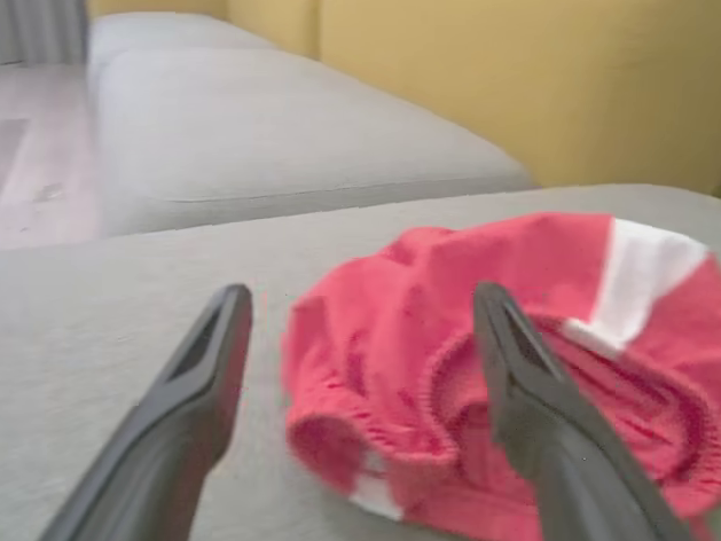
Q1. What's the depth of pixel (247, 515) in this frame in m?
A1. 0.205 m

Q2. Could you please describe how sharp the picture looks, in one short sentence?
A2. The picture looks rather soft and slightly blurry.

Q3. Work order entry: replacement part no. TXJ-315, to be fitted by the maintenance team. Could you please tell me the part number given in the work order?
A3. The part number given is TXJ-315.

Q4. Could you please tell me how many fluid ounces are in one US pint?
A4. There are 16 US fluid ounces in one US pint.

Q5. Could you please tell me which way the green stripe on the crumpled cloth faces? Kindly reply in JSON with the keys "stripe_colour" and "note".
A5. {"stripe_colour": "white", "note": "The crumpled cloth has no green stripe; the stripe on it is white."}

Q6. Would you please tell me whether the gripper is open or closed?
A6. The gripper is open, with a clear gap between its two fingers.

